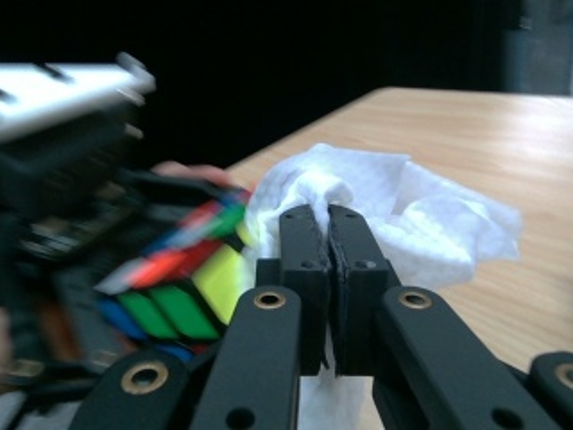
* **true distance the surface at column 332, row 104 to the surface at column 319, row 183:** 127 cm.
* **true distance the surface at column 65, row 76 to the surface at column 462, row 54:** 142 cm.
* **true distance the surface at column 446, row 264 to the surface at column 482, row 292:** 17 cm.
* **the surface at column 332, row 104 to the surface at column 319, row 183 depth separation:** 120 cm.
* **closest to lens, the surface at column 489, row 138 or the surface at column 65, row 76:** The surface at column 65, row 76.
* **measured depth of the surface at column 462, row 54:** 129 cm.
* **the surface at column 482, row 292 depth value:** 26 cm.
* **sensor-to-surface at column 446, row 264 distance:** 12 cm.
